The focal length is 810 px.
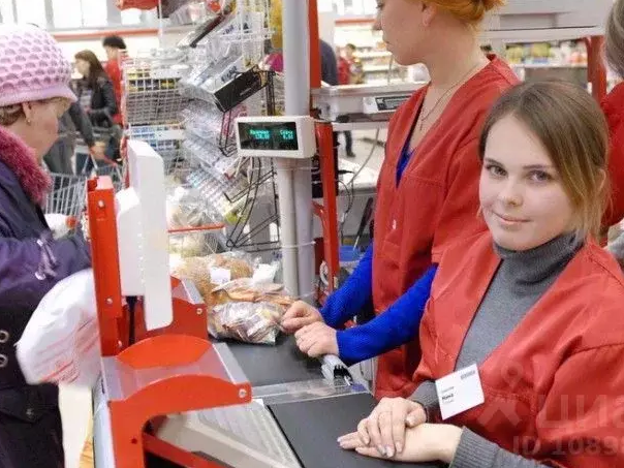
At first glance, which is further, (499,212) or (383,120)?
(383,120)

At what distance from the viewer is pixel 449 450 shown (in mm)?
1182

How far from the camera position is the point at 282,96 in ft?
9.20

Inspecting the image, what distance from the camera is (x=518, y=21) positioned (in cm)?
268

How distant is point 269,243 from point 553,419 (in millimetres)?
1784

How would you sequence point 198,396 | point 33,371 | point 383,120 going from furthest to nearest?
point 383,120
point 33,371
point 198,396

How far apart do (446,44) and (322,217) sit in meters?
0.84

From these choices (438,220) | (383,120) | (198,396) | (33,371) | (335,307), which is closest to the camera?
(198,396)

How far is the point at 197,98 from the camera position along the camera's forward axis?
3.55m

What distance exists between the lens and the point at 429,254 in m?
1.73

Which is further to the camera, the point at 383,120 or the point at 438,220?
the point at 383,120

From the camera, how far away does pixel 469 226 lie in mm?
1595

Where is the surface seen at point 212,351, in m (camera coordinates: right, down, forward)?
(-0.14, 0.17, 1.15)

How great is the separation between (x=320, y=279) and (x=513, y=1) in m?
1.09

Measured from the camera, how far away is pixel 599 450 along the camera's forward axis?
3.68 feet

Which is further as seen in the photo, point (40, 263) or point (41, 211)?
point (41, 211)

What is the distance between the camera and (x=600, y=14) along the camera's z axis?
2705mm

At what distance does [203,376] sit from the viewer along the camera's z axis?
1033 mm

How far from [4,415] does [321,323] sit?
2.25 ft

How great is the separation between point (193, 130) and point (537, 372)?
8.41 ft

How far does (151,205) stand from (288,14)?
1394 mm

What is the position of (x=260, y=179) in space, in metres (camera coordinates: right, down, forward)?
(-0.19, -0.20, 2.91)

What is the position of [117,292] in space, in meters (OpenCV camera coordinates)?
(-0.28, 0.09, 1.17)
